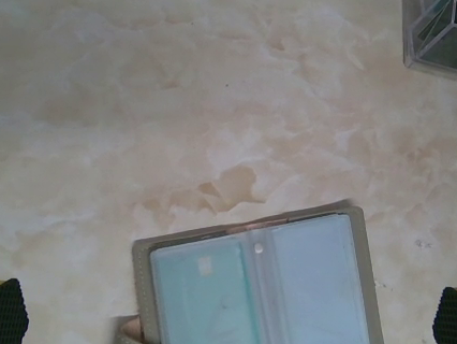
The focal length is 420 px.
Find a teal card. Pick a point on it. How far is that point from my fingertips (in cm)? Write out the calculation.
Where the fingertips would meet: at (231, 306), depth ≈ 9.4 cm
Teal card: at (214, 315), depth ≈ 24.7 cm
Forward = object depth − fingertip depth = 24.7 − 9.4 = 15.3 cm
Right of the fingertips ≈ -0.9 cm
Down from the fingertips ≈ 6.1 cm
Total distance = √(forward² + right² + down²) = √(15.3² + (-0.9)² + 6.1²) = 16.5 cm
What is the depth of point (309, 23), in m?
0.316
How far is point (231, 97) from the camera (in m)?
0.284
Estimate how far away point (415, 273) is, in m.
0.313
